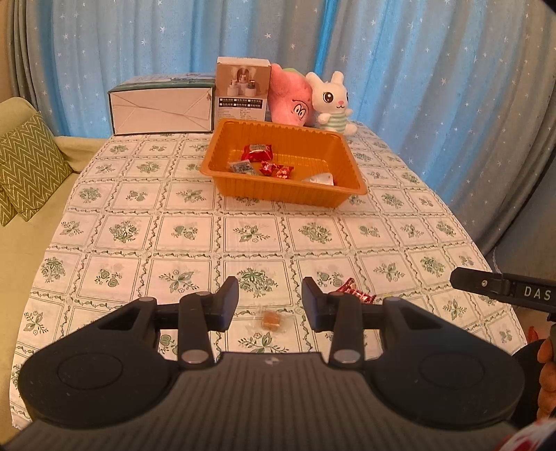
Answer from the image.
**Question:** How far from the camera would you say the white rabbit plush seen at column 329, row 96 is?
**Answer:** About 60.1 cm

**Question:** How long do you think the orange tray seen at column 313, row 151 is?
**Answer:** About 27.4 cm

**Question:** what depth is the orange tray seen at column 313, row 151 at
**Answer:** About 56.0 cm

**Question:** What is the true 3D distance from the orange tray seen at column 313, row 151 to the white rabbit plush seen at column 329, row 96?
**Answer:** About 17.7 cm

